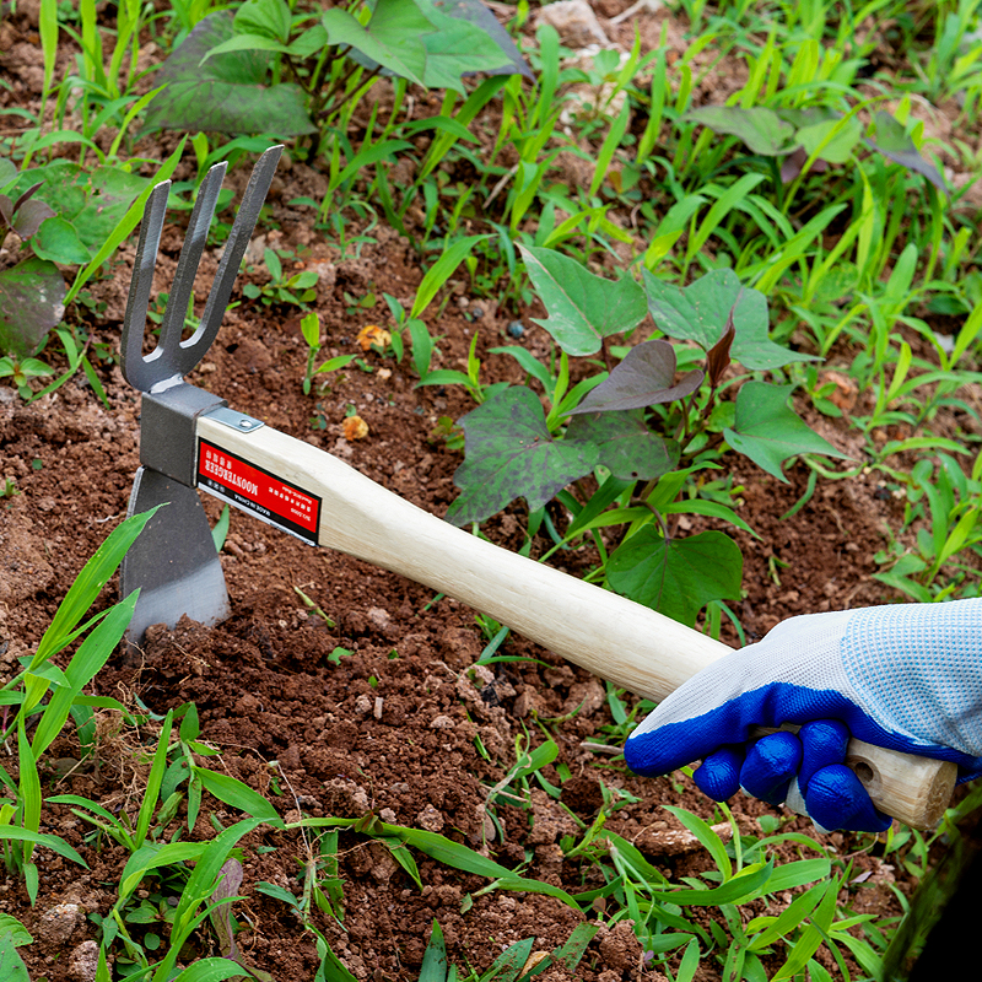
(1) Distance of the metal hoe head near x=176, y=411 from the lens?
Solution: 59.1 centimeters
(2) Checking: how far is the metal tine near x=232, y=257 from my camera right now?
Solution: 59.8 centimeters
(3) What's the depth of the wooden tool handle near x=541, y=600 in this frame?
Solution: 55.2 centimeters
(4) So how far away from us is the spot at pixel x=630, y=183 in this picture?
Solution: 89.9 centimeters
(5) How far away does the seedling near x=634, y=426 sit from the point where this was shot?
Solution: 68.8 centimeters
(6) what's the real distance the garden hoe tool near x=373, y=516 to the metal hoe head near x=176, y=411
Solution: 9.5 centimeters
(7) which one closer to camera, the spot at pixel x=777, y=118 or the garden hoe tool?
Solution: the garden hoe tool
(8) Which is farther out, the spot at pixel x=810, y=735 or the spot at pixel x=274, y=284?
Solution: the spot at pixel x=274, y=284
